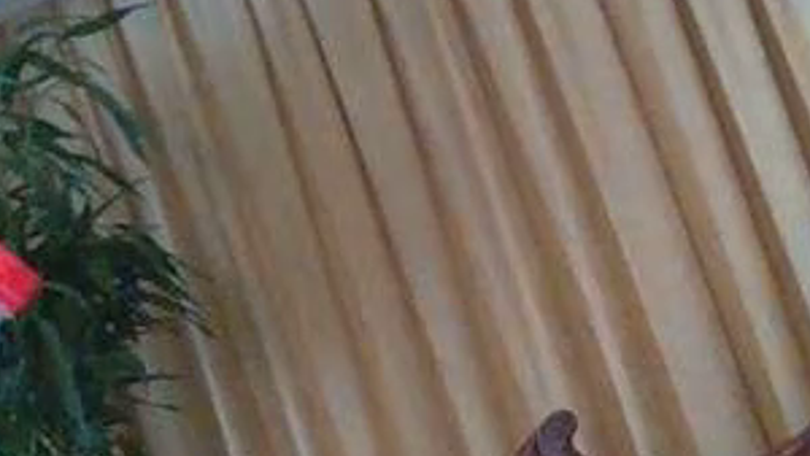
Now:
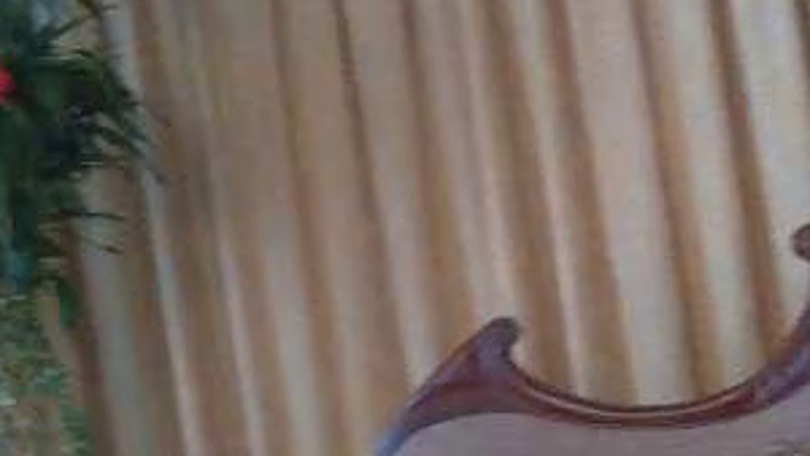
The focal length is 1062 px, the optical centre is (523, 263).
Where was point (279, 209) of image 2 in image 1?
[324, 342]
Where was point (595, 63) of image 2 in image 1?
[601, 157]
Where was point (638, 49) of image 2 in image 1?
[640, 138]
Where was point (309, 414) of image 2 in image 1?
out of view
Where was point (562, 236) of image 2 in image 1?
[598, 323]
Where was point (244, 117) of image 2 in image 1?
[277, 260]
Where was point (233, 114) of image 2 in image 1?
[267, 259]
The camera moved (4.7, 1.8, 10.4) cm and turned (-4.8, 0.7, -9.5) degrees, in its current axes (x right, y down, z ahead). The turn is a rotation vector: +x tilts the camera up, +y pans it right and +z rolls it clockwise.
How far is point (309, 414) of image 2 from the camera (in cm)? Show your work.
In image 1: out of view, so can't triangulate
Depth: about 259.9 cm
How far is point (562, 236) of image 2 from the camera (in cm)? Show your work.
In image 1: (598, 323)
Lens distortion: small
Corrected for the turn = (598, 323) rotated by (4.8, -0.7, 9.5) degrees = (581, 245)
Disparity in x = 581 - 562 = 19 px
Pixels from centre = 581 - 523 = 58 px
Depth = (focal length * move right - pixels from centre * move ahead) / disparity = (1062 * 4.7 - 58 * 10.4) / 19 = (4991.4 - 603.2) / 19 = 4388.2 / 19 = 231.0 cm
